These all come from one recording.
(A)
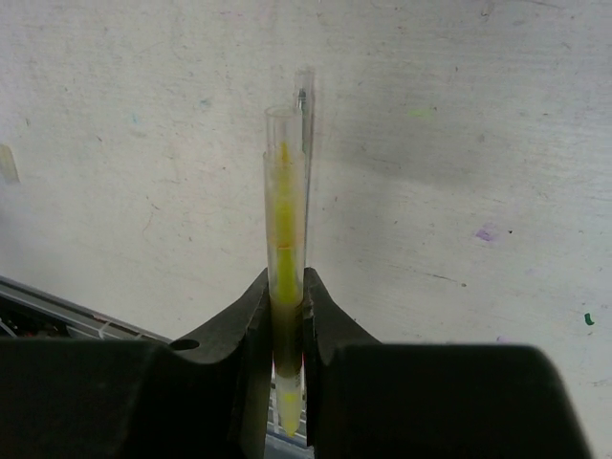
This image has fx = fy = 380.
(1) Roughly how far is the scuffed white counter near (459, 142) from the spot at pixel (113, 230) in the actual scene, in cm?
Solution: Estimated: 26.5 centimeters.
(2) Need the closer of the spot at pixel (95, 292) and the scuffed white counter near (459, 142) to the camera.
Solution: That's the scuffed white counter near (459, 142).
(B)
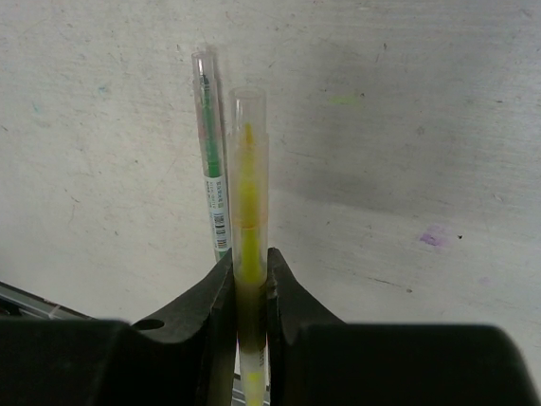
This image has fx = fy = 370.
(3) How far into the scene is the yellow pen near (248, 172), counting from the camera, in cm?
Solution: Depth: 10.0 centimeters.
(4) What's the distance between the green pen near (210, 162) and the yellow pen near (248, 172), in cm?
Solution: Just about 7.0 centimeters.
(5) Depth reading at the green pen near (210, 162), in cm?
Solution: It's 16.6 centimeters away.
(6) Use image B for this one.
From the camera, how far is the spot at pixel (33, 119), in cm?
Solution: Its depth is about 20.9 centimeters.
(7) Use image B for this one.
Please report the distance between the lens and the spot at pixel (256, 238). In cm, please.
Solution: Looks like 11.0 centimeters.
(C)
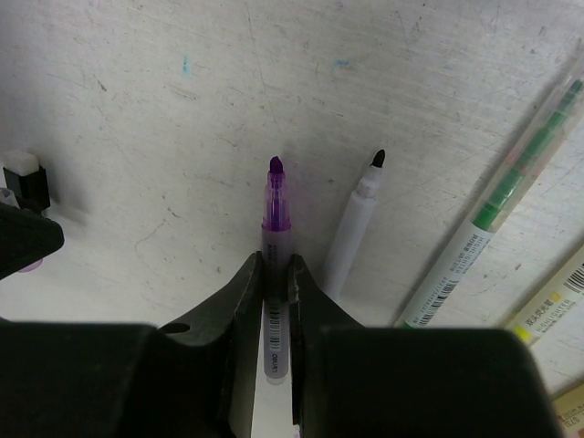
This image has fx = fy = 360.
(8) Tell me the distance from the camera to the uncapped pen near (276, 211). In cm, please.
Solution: Looks like 12.6 centimeters.
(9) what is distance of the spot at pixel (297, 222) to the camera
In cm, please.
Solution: The spot at pixel (297, 222) sits about 14.2 centimeters away.
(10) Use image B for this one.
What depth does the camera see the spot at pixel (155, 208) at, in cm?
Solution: Roughly 21.4 centimeters.
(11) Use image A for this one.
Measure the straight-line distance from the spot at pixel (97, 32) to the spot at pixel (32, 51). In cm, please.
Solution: Looks like 6.1 centimeters.
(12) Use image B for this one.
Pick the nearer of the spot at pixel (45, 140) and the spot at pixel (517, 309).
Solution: The spot at pixel (517, 309) is closer.
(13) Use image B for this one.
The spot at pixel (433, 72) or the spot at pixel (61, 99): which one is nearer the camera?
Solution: The spot at pixel (433, 72) is nearer the lens.
